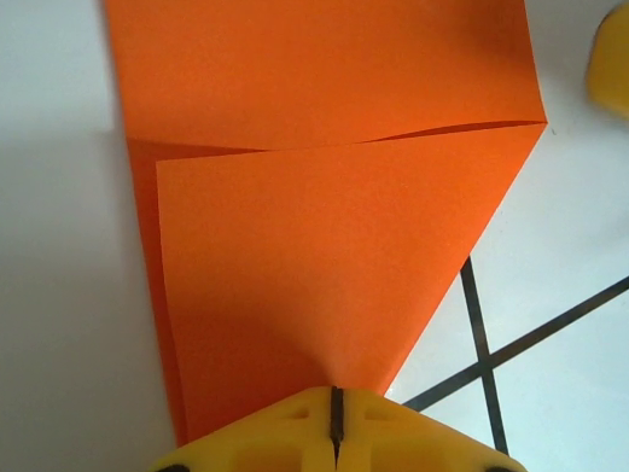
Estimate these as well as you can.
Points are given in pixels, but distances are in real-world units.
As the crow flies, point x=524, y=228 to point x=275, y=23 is 7.8 centimeters.
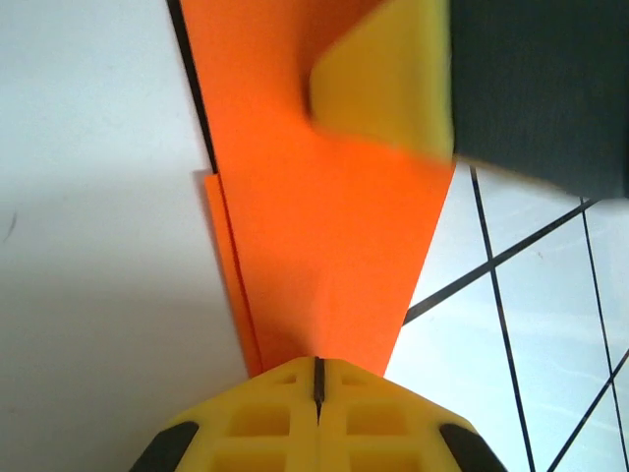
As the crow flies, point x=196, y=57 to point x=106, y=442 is 7.9 centimeters.
